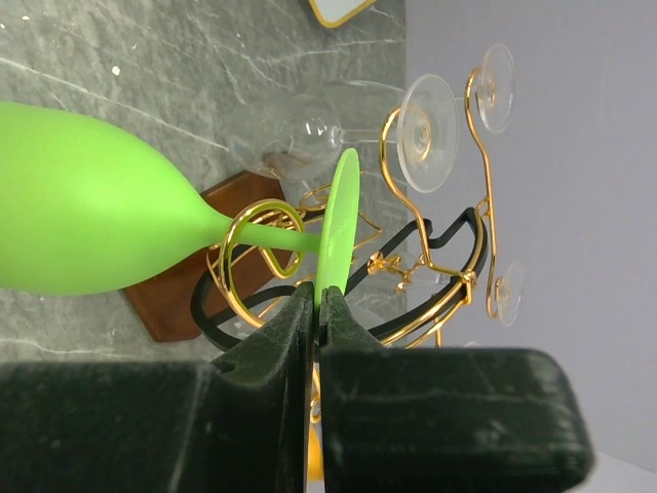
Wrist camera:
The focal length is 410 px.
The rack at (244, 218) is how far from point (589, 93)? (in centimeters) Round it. roughly 55 centimeters
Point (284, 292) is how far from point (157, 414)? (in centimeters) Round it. roughly 32 centimeters
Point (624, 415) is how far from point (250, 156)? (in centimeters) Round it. roughly 62 centimeters
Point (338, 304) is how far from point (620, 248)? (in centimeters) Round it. roughly 56 centimeters
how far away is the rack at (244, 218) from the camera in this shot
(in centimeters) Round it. roughly 16 centimeters
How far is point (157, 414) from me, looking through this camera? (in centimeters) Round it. roughly 3 centimeters
